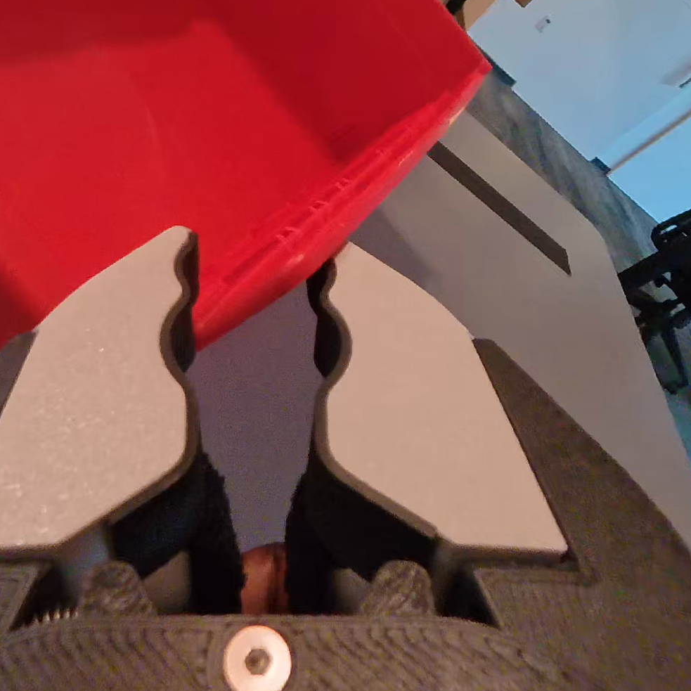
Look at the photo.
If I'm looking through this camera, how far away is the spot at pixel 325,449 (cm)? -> 7.7 cm
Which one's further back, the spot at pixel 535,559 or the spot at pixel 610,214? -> The spot at pixel 610,214
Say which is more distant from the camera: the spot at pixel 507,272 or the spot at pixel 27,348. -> The spot at pixel 507,272
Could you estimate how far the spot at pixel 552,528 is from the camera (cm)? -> 7.4 cm
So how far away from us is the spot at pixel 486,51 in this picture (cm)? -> 435.2 cm
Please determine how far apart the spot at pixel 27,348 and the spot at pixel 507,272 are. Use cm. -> 41.5 cm
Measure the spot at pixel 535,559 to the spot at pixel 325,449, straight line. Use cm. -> 2.6 cm
